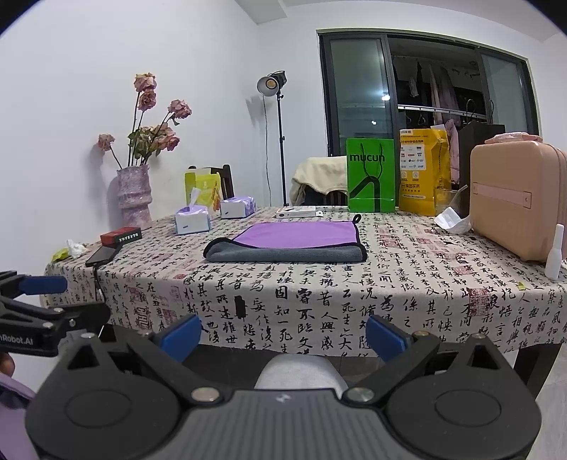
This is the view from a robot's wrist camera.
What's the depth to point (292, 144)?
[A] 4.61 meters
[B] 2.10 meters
[B] 2.10 meters
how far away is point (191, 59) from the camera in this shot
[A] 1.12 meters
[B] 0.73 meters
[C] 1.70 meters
[A] 1.12 meters
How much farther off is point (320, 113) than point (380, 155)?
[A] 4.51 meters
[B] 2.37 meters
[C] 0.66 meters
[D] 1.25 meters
[D] 1.25 meters
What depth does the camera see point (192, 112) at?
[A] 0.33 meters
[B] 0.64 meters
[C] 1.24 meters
[C] 1.24 meters
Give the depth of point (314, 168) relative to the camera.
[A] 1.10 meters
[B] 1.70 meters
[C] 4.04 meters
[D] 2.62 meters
[B] 1.70 meters
